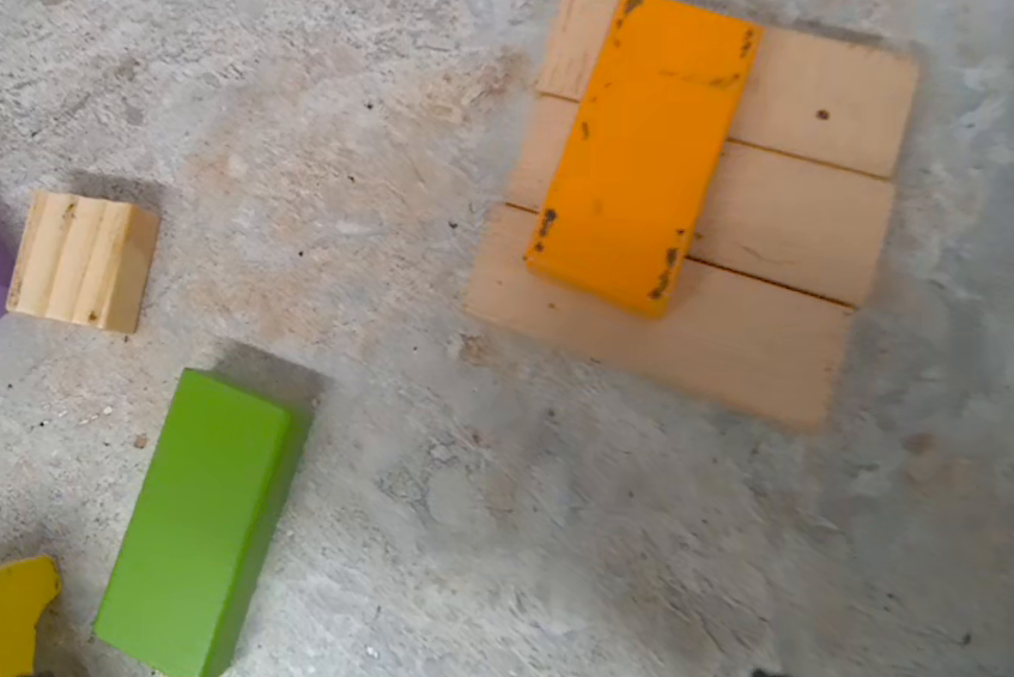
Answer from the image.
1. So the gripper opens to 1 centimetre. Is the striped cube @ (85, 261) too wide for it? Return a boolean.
True
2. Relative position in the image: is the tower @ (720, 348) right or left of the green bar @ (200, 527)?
Right
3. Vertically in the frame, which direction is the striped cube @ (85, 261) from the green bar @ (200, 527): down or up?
Up
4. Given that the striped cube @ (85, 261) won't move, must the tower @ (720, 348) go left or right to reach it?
Left
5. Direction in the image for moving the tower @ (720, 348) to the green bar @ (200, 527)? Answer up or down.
Down
